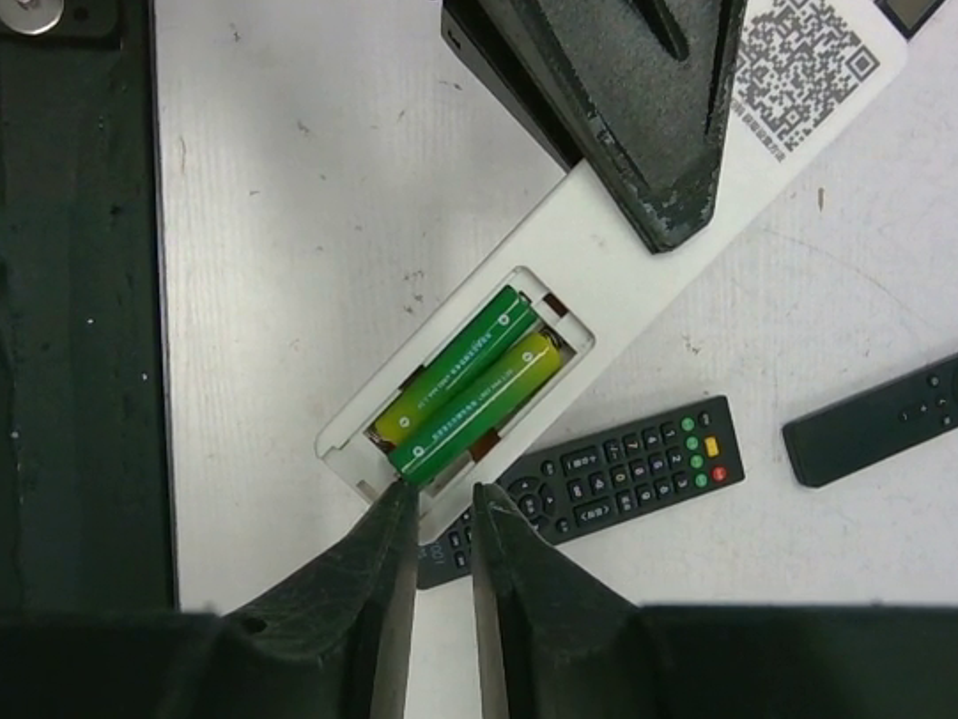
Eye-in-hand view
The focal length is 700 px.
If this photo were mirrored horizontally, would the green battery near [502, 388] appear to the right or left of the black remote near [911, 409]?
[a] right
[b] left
[a] right
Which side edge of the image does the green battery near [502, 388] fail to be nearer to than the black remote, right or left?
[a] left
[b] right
[b] right
